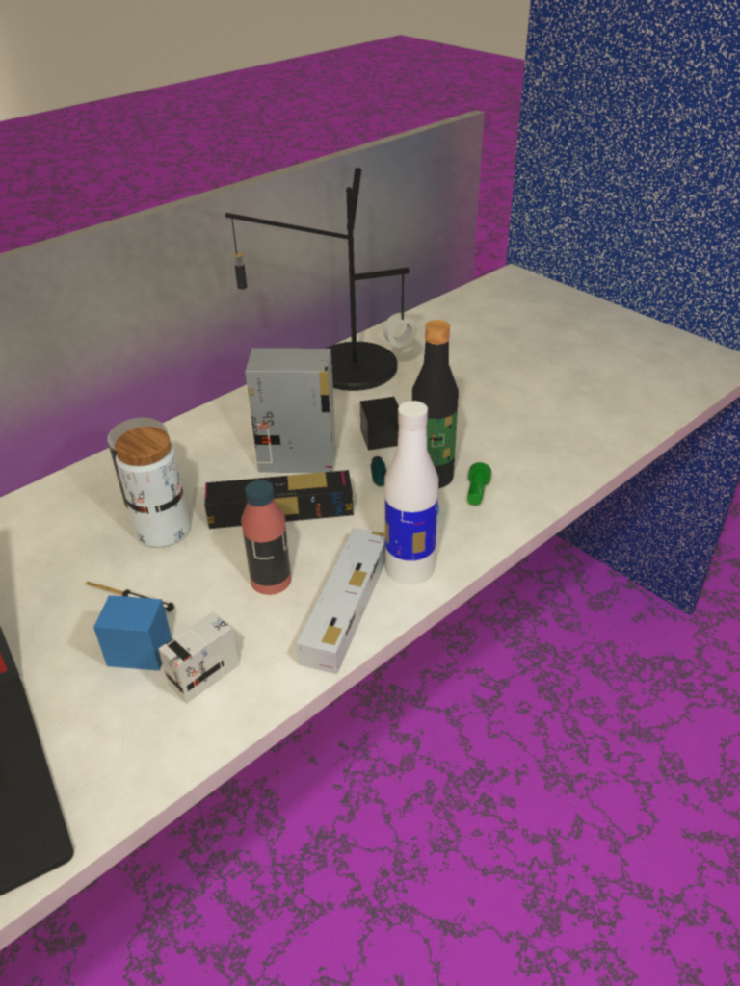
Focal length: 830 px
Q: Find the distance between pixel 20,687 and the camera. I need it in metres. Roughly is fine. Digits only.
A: 0.86
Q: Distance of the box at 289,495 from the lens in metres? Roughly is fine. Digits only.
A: 1.05
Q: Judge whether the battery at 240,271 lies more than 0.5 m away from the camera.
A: yes
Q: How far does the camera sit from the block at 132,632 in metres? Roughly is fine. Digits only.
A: 0.85
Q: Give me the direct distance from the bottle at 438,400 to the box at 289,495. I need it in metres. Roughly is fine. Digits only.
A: 0.22
